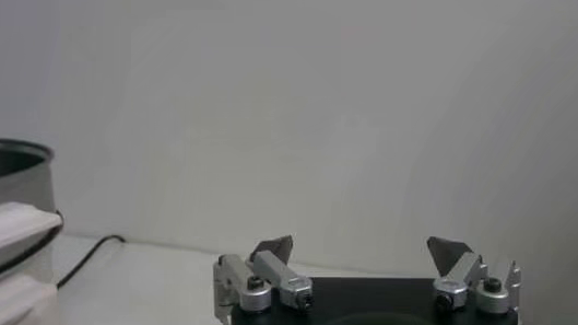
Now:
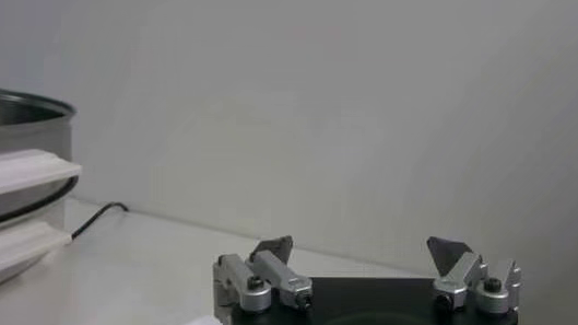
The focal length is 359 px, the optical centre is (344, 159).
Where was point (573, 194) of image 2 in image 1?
[569, 186]
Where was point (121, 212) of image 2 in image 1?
[119, 244]
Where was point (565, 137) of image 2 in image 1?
[556, 130]
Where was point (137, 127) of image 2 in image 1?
[125, 157]
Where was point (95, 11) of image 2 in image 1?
[72, 45]
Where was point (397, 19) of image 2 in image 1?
[376, 26]
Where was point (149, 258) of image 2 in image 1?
[147, 291]
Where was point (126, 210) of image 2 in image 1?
[123, 242]
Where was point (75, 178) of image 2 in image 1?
[58, 227]
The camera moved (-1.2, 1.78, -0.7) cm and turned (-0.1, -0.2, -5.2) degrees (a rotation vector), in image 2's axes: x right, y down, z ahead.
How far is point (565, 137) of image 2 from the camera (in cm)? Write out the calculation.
In image 1: (556, 130)
Lens distortion: small
Corrected for the turn = (556, 130) rotated by (0.1, 0.2, 5.2) degrees = (560, 149)
Shift in y = 149 - 137 = 12 px
Pixels from centre = 149 - 159 = -10 px
Depth = (focal length * move down - pixels from centre * move ahead) / shift = (359 * 1.78 - (-10) * (-0.7)) / 12 = (639.02 - 7) / 12 = 632.02 / 12 = 52.7 cm
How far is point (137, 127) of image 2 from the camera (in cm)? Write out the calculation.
In image 1: (125, 157)
Lens distortion: small
Corrected for the turn = (125, 157) rotated by (0.1, 0.2, 5.2) degrees = (128, 137)
Shift in y = 137 - 127 = 10 px
Pixels from centre = 137 - 159 = -22 px
Depth = (focal length * move down - pixels from centre * move ahead) / shift = (359 * 1.78 - (-22) * (-0.7)) / 10 = (639.02 - 15.4) / 10 = 623.62 / 10 = 62.4 cm
